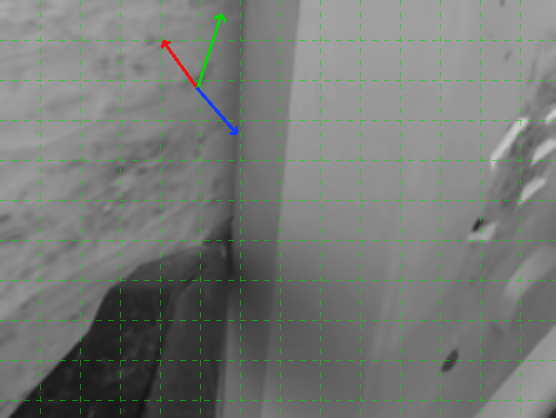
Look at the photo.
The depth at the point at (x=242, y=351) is 0.105 m.
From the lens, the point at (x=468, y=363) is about 0.128 m away.
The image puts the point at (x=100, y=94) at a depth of 0.085 m.
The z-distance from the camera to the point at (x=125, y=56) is 0.086 m.
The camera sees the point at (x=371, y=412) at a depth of 0.099 m.
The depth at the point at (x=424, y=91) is 0.080 m.
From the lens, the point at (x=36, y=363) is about 0.097 m away.
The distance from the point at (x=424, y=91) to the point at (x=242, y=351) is 0.045 m.
